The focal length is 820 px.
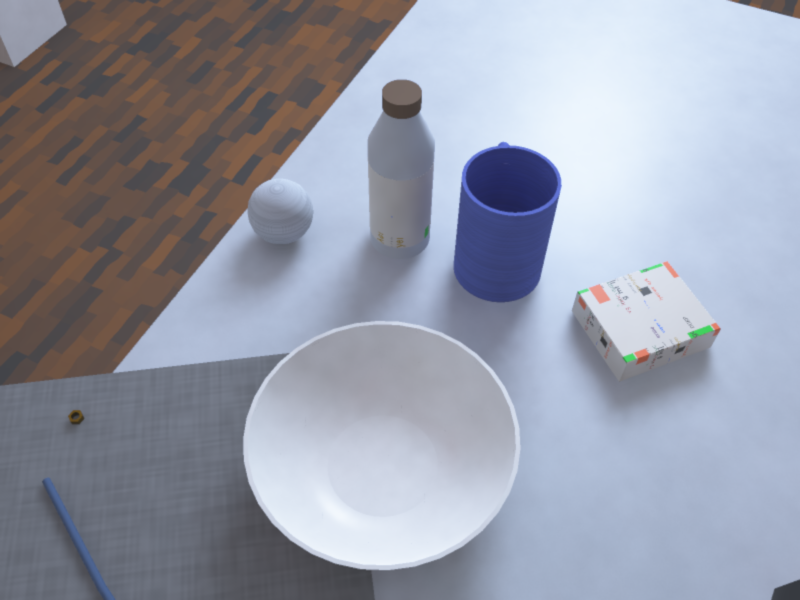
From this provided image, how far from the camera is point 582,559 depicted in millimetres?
558

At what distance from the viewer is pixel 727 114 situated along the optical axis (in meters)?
0.840

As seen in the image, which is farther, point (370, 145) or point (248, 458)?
point (370, 145)

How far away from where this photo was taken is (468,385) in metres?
0.602

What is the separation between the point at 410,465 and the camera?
1.946ft

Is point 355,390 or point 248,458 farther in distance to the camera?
point 355,390

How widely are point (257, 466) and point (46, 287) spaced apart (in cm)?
151.9

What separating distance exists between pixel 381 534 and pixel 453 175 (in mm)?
363

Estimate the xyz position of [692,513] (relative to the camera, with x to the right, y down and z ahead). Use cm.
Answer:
(20.7, 15.1, 57.9)

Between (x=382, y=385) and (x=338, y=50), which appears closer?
(x=382, y=385)

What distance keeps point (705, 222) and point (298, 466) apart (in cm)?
43.2

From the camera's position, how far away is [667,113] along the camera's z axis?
840 mm

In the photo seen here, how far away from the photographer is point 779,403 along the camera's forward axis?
24.95 inches

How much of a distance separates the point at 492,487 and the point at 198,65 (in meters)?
2.103

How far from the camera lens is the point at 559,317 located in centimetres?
68.2

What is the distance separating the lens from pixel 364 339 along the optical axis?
615 millimetres

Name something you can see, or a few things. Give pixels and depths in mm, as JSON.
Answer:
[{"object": "mug", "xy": [501, 239], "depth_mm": 628}, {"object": "bottle", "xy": [400, 173], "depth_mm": 637}]

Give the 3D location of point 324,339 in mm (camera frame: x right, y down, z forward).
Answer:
(-56, 29, 604)
